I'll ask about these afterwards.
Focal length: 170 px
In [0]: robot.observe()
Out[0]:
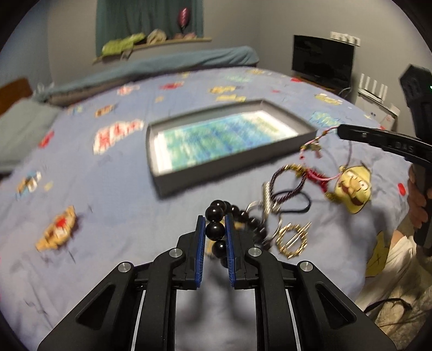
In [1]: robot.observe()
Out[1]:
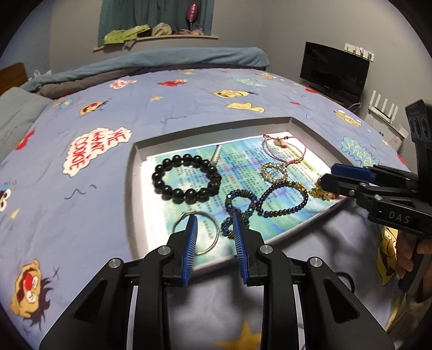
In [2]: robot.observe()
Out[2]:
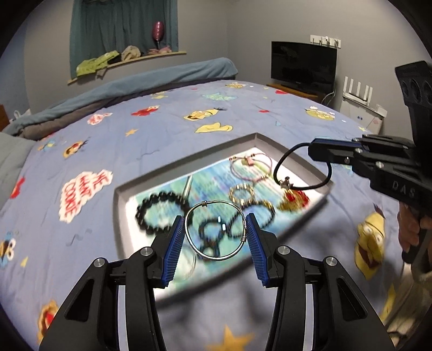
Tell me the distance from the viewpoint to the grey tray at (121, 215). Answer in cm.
The grey tray at (121, 215) appears at a camera distance of 21.6 cm.
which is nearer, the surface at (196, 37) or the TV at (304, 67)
The nearer to the camera, of the surface at (196, 37) and the TV at (304, 67), is the TV at (304, 67).
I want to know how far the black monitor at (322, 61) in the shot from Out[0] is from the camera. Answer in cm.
Seen from the camera, the black monitor at (322, 61) in the shot from Out[0] lies at a depth of 106.1 cm.
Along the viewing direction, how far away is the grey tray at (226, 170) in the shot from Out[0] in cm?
Seen from the camera, the grey tray at (226, 170) in the shot from Out[0] lies at a depth of 23.7 cm.
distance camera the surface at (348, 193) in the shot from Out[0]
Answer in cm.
The camera is separated from the surface at (348, 193) in the shot from Out[0] by 20.3 cm.
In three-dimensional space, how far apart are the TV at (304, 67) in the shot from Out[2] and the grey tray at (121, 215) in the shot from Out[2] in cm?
The estimated distance from the grey tray at (121, 215) in the shot from Out[2] to the TV at (304, 67) in the shot from Out[2] is 167.5 cm.
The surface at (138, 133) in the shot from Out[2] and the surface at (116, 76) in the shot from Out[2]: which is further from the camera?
Of the pair the surface at (138, 133) in the shot from Out[2] and the surface at (116, 76) in the shot from Out[2], the one farther out is the surface at (116, 76) in the shot from Out[2].
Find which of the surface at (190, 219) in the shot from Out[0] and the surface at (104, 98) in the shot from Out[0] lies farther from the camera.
Looking at the surface at (190, 219) in the shot from Out[0] and the surface at (104, 98) in the shot from Out[0], the one further back is the surface at (104, 98) in the shot from Out[0].
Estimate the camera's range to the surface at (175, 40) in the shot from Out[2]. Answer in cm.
The range from the camera to the surface at (175, 40) in the shot from Out[2] is 161.0 cm.
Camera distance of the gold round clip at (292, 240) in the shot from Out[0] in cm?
The gold round clip at (292, 240) in the shot from Out[0] appears at a camera distance of 17.4 cm.
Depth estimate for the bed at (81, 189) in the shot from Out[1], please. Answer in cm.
Measured from the camera, the bed at (81, 189) in the shot from Out[1] is 18.3 cm away.
